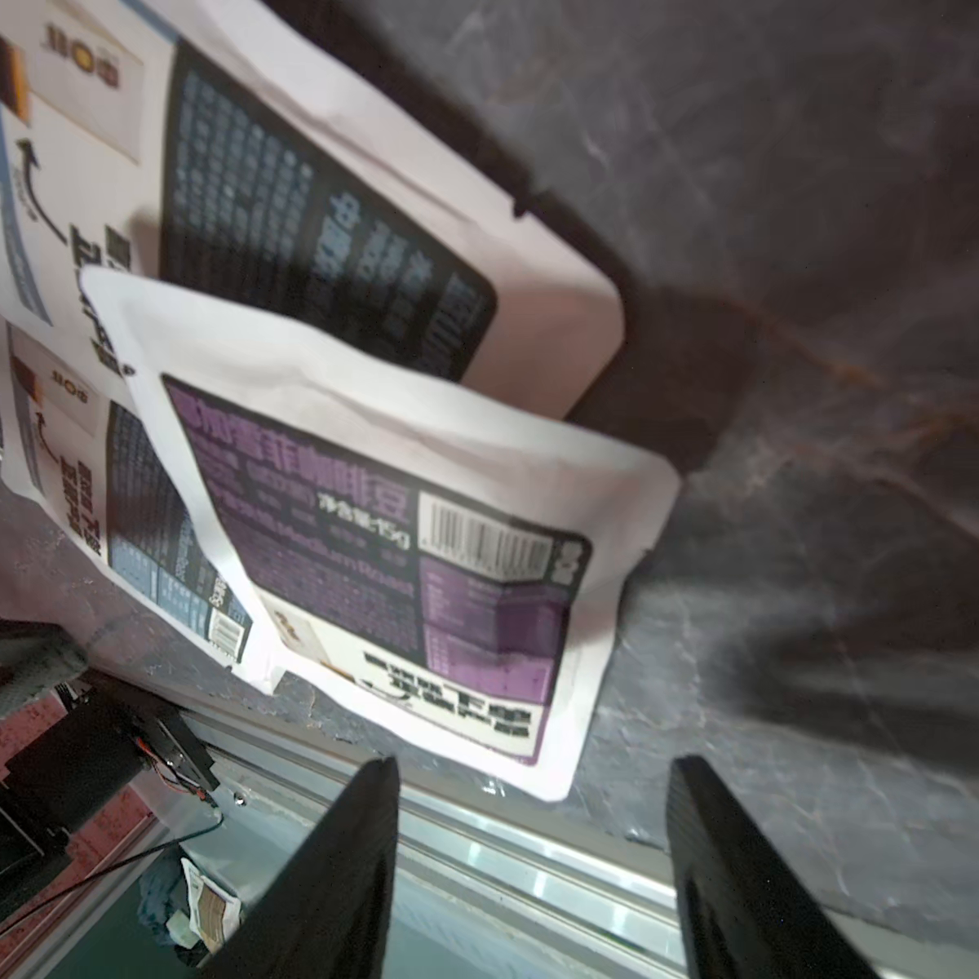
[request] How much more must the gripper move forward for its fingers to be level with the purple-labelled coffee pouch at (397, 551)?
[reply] 1.7 centimetres
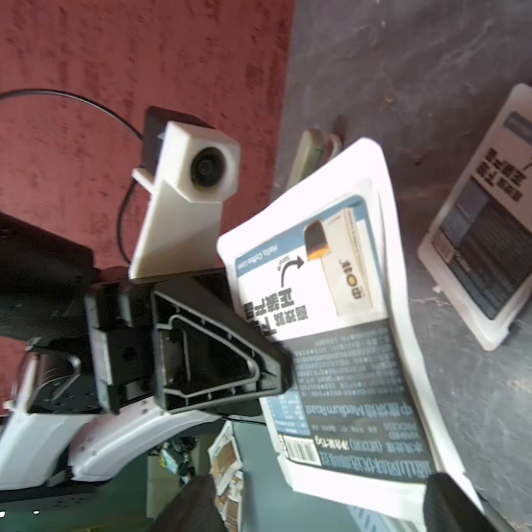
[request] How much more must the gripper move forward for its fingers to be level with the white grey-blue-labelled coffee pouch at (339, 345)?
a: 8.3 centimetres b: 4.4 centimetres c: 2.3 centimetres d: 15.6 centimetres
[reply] b
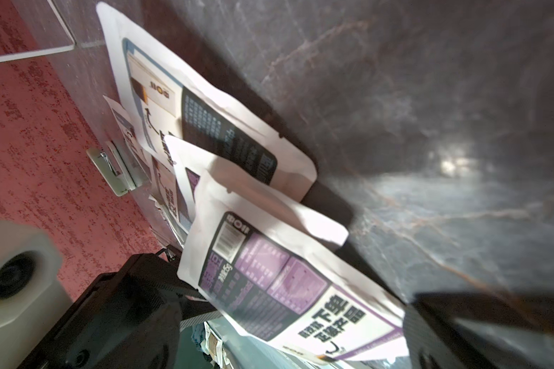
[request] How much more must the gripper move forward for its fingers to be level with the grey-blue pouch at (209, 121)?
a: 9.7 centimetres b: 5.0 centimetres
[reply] b
